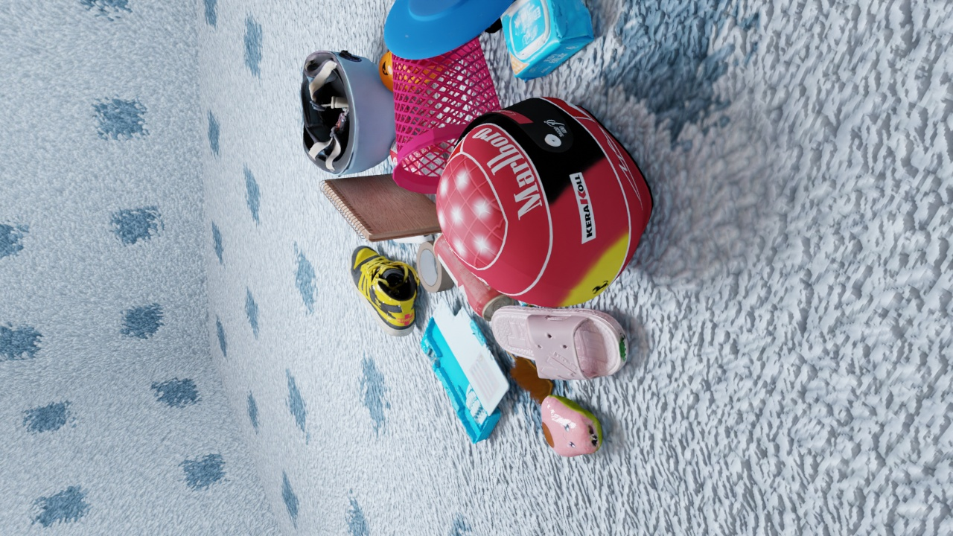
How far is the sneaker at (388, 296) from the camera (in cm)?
136.7
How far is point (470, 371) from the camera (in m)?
1.17
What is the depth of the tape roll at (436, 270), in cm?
122.9
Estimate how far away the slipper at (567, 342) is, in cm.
91.8
